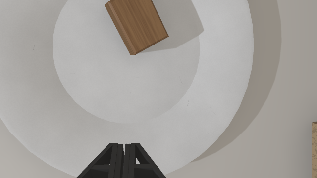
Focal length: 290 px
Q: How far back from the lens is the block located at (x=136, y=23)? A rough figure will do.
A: 201 mm
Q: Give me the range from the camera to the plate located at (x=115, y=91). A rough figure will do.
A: 221 mm
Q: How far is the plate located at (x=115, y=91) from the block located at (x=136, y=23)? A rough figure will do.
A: 54 mm
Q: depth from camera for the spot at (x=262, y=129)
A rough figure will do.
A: 275 mm
